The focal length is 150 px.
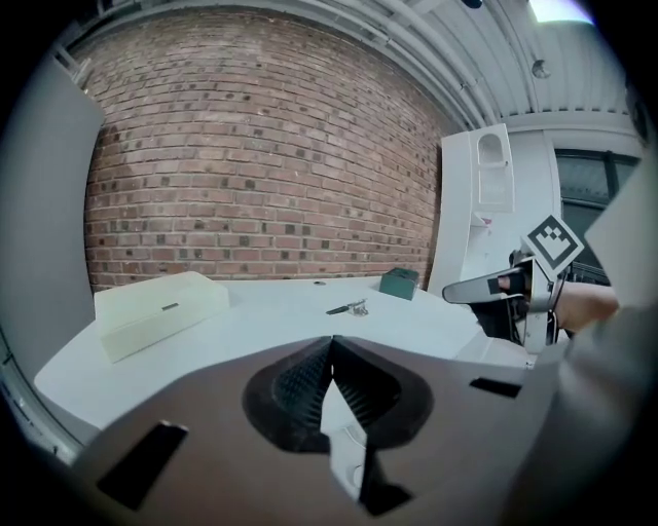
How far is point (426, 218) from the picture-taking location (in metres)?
1.09

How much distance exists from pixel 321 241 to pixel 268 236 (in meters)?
0.25

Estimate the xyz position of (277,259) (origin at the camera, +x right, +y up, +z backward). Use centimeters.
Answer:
(-24.2, 1.4, -68.7)

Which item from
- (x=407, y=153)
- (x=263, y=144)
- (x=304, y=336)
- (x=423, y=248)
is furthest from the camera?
(x=423, y=248)

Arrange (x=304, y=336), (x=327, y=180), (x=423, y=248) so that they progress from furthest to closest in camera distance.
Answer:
(x=423, y=248)
(x=327, y=180)
(x=304, y=336)

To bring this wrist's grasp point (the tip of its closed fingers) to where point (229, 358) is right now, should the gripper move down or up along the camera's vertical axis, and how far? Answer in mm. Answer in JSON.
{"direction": "down", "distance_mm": 120}

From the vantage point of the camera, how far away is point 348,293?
24.39 inches

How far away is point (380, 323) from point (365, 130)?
983 millimetres

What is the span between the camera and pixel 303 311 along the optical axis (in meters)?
0.44

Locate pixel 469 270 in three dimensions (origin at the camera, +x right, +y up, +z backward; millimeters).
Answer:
(1336, -80, -1194)

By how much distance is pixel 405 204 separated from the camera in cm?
96.3

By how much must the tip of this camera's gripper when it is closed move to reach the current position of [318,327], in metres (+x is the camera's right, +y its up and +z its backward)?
(-0.037, -0.108, -0.257)

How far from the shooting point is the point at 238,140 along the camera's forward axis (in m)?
0.49

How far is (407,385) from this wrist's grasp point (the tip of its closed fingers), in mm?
67

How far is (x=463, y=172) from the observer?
855 mm

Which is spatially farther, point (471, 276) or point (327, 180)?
point (471, 276)

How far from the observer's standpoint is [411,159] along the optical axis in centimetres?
91.1

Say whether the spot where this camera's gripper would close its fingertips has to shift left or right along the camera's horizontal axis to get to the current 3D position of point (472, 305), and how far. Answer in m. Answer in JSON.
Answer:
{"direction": "right", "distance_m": 0.193}

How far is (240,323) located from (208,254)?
0.40m

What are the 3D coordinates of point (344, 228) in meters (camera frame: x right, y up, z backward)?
(0.078, 0.179, -0.804)

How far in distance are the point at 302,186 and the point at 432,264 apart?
1.25 m

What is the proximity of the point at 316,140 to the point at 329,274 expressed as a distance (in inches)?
27.05

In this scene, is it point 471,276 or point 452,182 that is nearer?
point 452,182

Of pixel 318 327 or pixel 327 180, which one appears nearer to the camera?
pixel 318 327

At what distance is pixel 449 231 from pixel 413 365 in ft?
4.35

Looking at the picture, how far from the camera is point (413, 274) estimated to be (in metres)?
0.72

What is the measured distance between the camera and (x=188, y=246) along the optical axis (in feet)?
1.66
